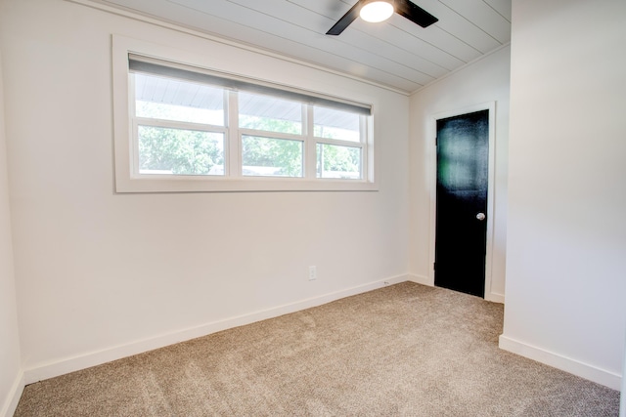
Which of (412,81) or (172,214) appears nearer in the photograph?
(172,214)

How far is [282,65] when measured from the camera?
2.74m

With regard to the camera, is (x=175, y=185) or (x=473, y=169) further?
(x=473, y=169)

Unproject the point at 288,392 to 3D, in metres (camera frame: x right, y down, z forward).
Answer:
(-0.14, 1.07, 1.71)

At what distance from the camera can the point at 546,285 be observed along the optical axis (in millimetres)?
1994

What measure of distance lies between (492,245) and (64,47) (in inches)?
157

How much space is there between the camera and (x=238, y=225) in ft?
8.34

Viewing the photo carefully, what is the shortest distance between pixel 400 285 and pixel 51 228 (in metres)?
3.41

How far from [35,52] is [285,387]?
2.53m

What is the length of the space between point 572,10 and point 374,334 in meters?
2.60

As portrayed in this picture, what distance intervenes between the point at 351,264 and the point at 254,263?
1.19 m

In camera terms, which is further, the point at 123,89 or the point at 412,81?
the point at 412,81

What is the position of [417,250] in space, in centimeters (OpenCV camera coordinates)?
(136, 55, 386)

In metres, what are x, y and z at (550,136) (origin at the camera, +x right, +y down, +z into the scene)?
(1.57, -0.48, 1.95)

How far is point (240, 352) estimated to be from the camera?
7.06 ft

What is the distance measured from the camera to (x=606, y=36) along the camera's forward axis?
5.70 feet

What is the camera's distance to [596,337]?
5.92 ft

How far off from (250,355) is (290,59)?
8.41ft

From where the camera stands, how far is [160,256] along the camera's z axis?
7.25 feet

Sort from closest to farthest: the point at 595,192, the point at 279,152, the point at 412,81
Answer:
the point at 595,192, the point at 279,152, the point at 412,81

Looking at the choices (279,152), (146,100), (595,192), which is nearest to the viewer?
(595,192)

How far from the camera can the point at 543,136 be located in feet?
6.49

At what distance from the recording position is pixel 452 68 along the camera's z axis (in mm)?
3316
